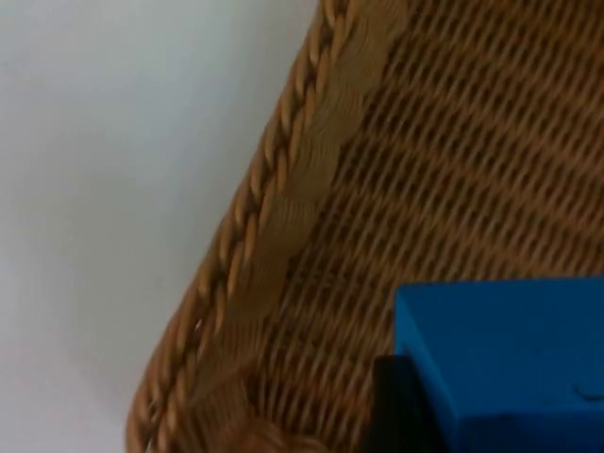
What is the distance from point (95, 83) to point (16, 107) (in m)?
0.04

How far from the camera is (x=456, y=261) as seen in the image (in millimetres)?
247

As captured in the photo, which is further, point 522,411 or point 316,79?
point 316,79

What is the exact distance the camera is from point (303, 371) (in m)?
0.24

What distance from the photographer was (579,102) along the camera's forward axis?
0.26 meters

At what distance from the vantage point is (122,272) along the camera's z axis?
0.812 feet

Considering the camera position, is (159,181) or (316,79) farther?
(159,181)

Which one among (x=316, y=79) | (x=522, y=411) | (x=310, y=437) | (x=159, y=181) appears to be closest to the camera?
(x=522, y=411)

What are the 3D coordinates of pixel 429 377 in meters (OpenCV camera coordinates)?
(0.021, 0.024, 0.100)

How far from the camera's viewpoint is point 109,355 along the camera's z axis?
0.797 ft

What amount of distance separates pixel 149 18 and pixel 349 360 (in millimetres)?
176

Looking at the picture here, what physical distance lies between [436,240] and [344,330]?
55 mm

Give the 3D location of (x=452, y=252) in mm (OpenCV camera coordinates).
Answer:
(63, 7, 247)

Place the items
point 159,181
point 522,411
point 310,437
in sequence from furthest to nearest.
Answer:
point 159,181, point 310,437, point 522,411

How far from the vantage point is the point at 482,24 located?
0.26 m

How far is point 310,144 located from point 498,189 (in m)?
0.09

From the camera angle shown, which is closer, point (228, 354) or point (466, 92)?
point (228, 354)

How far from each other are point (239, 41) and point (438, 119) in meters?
0.10

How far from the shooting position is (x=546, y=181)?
0.826ft

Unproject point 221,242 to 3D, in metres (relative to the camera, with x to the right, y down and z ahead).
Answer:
(-0.027, 0.002, 0.185)

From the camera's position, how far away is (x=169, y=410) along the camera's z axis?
17.7cm

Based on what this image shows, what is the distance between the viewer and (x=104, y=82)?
0.26 meters

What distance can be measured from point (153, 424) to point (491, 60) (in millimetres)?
201
